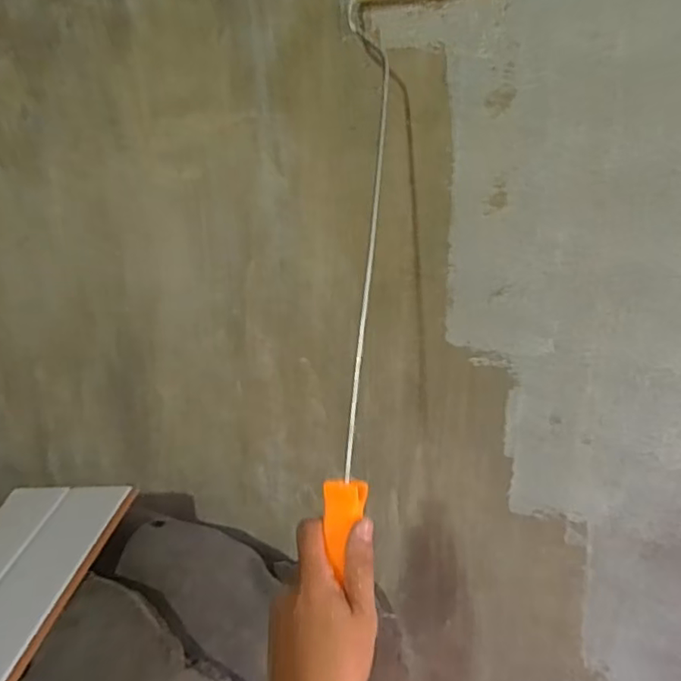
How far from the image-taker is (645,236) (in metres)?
0.50

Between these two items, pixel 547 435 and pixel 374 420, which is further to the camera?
pixel 374 420

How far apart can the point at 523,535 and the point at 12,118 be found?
83.0 cm

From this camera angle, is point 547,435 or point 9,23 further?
point 9,23

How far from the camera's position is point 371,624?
404 mm

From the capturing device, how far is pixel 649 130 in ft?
1.57

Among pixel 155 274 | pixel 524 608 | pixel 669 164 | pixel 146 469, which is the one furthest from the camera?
pixel 146 469

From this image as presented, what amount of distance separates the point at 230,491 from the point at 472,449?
351 mm

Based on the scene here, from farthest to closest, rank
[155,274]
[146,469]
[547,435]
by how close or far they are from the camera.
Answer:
[146,469] → [155,274] → [547,435]

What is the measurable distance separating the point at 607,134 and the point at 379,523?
0.50 metres

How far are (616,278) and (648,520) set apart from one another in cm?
24.9

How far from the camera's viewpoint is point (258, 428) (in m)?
0.75

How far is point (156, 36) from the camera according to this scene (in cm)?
63.0

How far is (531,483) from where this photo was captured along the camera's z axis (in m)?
0.62

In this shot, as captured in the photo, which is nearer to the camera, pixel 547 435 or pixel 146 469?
pixel 547 435

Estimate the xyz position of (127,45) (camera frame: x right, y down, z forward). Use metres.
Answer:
(-0.246, -0.339, 0.648)

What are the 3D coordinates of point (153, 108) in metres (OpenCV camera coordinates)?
(-0.218, -0.270, 0.660)

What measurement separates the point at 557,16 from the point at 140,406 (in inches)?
26.93

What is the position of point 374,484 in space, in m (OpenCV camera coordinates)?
(0.041, 0.175, 0.704)

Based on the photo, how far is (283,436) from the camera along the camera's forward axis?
73.4cm

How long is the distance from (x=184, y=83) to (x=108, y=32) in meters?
0.12

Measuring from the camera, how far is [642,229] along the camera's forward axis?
503mm

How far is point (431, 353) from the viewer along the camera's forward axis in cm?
61.9
